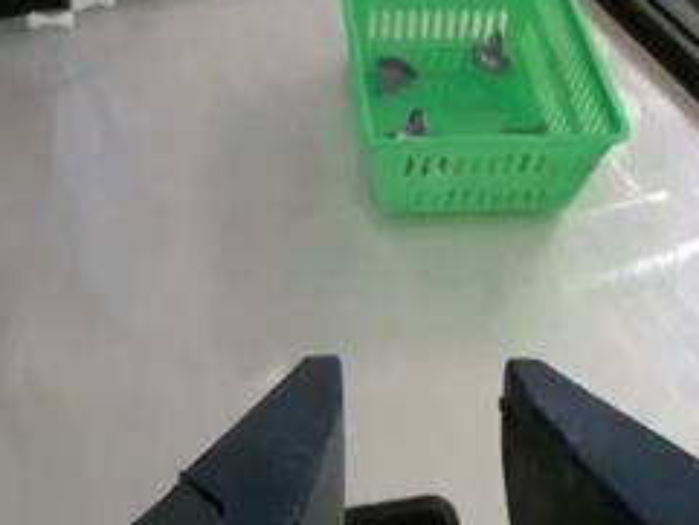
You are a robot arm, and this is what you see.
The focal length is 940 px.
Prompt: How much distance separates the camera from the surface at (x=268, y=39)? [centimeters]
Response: That's 51.1 cm.

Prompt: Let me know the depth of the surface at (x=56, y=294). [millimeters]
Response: 388 mm or so.

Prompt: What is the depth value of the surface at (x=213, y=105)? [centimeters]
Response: Maybe 47.3 cm.

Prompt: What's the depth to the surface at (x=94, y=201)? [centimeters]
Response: 42.3 cm from the camera.

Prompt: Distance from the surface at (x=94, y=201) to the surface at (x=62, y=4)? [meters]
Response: Looks like 0.152 m.

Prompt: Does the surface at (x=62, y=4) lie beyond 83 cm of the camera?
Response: No

